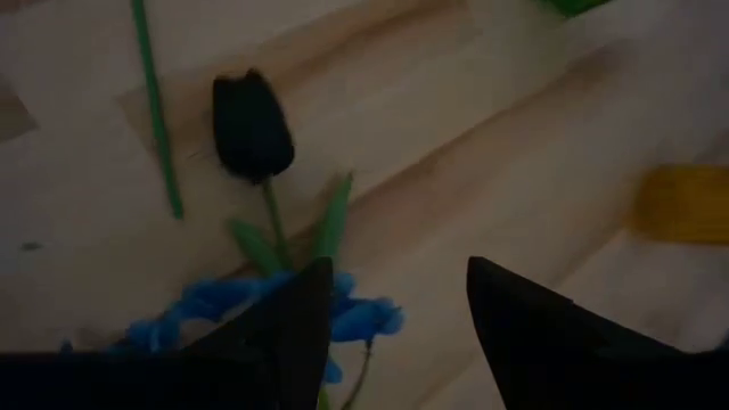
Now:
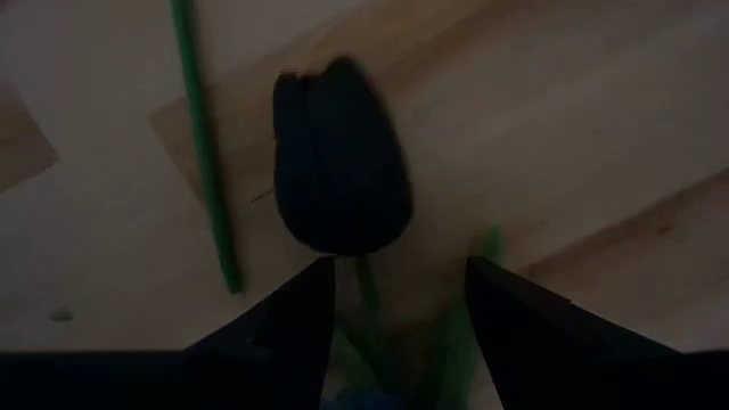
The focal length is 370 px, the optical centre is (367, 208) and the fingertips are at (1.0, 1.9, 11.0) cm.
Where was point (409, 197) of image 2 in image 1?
[292, 151]
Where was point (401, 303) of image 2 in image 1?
[289, 221]
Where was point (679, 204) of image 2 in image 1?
[440, 154]
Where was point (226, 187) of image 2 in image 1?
[170, 148]
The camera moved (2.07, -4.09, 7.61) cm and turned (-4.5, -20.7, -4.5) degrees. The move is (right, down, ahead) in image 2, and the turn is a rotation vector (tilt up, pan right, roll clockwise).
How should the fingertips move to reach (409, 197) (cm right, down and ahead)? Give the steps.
Same point in image 1: (292, 151)
Lens distortion: small
Corrected for the turn = (292, 151) rotated by (4.5, 20.7, 4.5) degrees = (433, 120)
Parallax in y = 120 - 197 = -77 px
Pixels from centre = 120 - 208 = -88 px
Depth = (focal length * move down - pixels from centre * move ahead) / parallax = (370 * (-4.09) - (-88) * 7.61) / (-77) = (-1513.3 - (-669.68)) / (-77) = -843.62 / (-77) = 11.0 cm
Right of the camera = (x - centre x) * depth / focal length = (409 - 367) * 11.0 / 370 = 1.2 cm
Down from the camera = (y - centre y) * depth / focal length = (197 - 208) * 11.0 / 370 = -0.3 cm
Offset = (right, down, depth) - fingertips = (1.2, -0.3, 11.0) - (1.0, 1.9, 11.0) = (0.2, -2.2, 0.0) cm
Between the fingers? no
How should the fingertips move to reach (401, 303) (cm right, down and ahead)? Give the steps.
Same point in image 1: (289, 221)
Lens distortion: small
Corrected for the turn = (289, 221) rotated by (4.5, 20.7, 4.5) degrees = (425, 191)
Parallax in y = 191 - 303 = -112 px
Pixels from centre = 191 - 208 = -17 px
Depth = (focal length * move down - pixels from centre * move ahead) / parallax = (370 * (-4.09) - (-17) * 7.61) / (-112) = (-1513.3 - (-129.37)) / (-112) = -1383.93 / (-112) = 12.4 cm
Right of the camera = (x - centre x) * depth / focal length = (401 - 367) * 12.4 / 370 = 1.1 cm
Down from the camera = (y - centre y) * depth / focal length = (303 - 208) * 12.4 / 370 = 3.2 cm
Offset = (right, down, depth) - fingertips = (1.1, 3.2, 12.4) - (1.0, 1.9, 11.0) = (0.1, 1.3, 1.4) cm
Between the fingers? maybe
